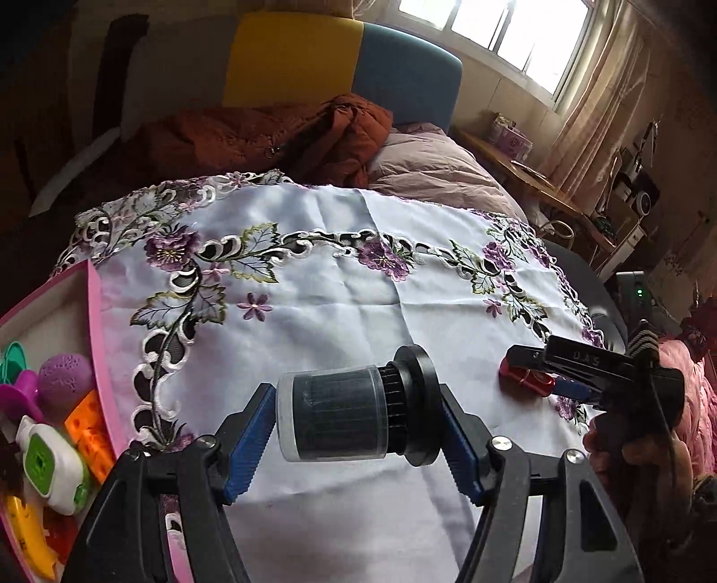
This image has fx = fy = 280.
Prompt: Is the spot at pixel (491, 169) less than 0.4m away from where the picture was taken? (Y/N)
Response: N

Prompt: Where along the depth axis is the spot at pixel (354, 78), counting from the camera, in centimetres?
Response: 60.0cm

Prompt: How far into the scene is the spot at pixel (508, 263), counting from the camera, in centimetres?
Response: 38.0cm

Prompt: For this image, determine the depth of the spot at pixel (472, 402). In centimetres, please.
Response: 22.1cm

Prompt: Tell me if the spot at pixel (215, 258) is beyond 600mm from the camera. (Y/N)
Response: N

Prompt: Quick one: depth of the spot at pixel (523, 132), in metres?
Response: 1.035m

